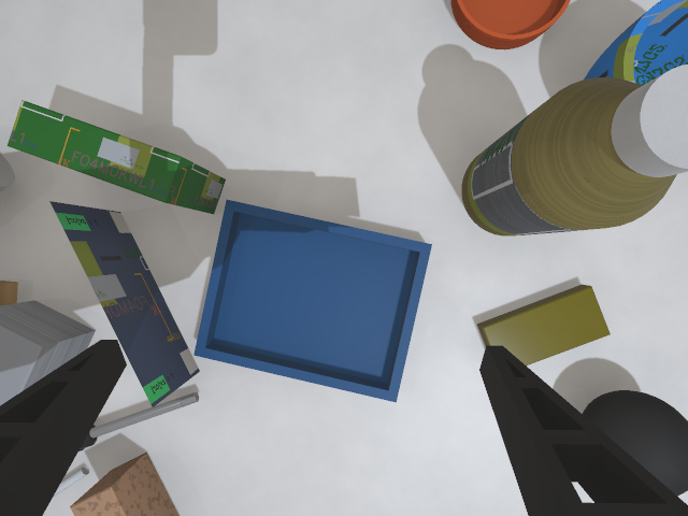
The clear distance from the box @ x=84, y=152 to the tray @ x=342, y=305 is 0.4 in.
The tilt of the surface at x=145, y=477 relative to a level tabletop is 90°.
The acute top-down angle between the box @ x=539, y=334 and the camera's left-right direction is 22°.
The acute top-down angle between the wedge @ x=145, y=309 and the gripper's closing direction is 63°.
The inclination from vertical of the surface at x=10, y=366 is 90°.
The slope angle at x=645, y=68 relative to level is 72°.
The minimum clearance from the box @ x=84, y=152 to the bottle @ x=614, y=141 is 6.1 in.
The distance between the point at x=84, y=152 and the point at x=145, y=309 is 3.7 in.
